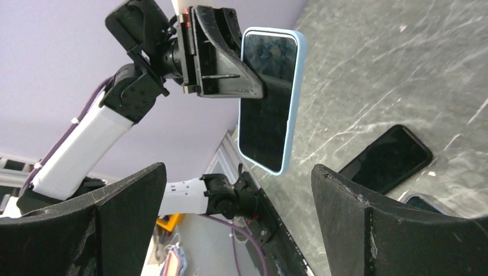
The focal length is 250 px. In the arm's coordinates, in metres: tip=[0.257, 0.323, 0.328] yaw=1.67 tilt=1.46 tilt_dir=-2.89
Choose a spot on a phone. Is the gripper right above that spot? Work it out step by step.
Phone: pixel (267, 98)
Spot straight below the gripper: (447, 225)
Gap right in the image: about -0.037 m
Gap up in the image: about 0.104 m
Image right, in the arm's axes = (cos(yaw), sin(yaw)) = (cos(1.67), sin(1.67)) = (-0.099, 0.995)
Image up, in the arm's axes = (-sin(yaw), cos(yaw)) = (-0.995, -0.099)
Move = gap right * image right + gap up * image up = -0.037 * (-0.099, 0.995) + 0.104 * (-0.995, -0.099) = (-0.100, -0.047) m
New position = tip + move = (0.257, 0.323) + (-0.100, -0.047) = (0.157, 0.276) m
Length of the move = sqrt((-0.100)^2 + (-0.047)^2) = 0.110 m
Lined up (within 0.02 m)? 0.110 >= 0.02, so no
